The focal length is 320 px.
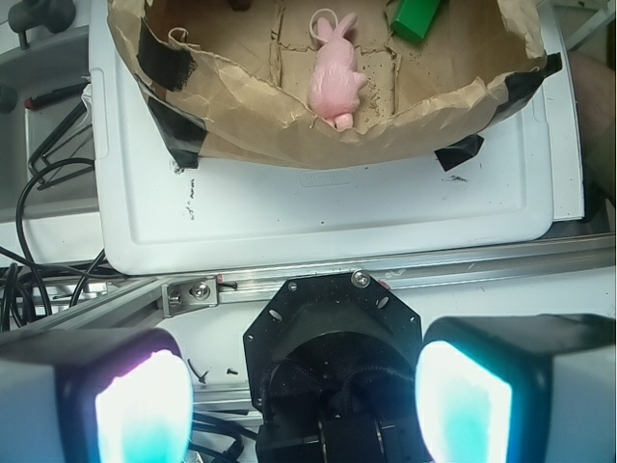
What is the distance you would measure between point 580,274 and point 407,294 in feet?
0.534

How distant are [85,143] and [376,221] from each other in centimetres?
28.9

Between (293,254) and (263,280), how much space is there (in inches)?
1.36

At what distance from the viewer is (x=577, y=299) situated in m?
0.264

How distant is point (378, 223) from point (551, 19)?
267mm

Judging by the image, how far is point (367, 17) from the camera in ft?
0.864

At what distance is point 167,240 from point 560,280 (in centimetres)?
35.4

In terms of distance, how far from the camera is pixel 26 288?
29.2cm

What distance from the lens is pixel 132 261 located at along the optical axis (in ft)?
0.922

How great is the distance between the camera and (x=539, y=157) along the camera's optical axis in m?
0.269

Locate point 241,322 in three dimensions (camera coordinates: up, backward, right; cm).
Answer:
(-7.7, -28.0, -4.6)

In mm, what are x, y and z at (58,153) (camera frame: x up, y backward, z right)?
(82, -303, -236)

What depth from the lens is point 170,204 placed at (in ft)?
0.932

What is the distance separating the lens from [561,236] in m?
0.266

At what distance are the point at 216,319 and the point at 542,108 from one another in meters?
0.353

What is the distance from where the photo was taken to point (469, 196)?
271 millimetres

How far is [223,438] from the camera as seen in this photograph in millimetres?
276

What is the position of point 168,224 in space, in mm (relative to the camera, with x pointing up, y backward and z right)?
(10, -283, -112)
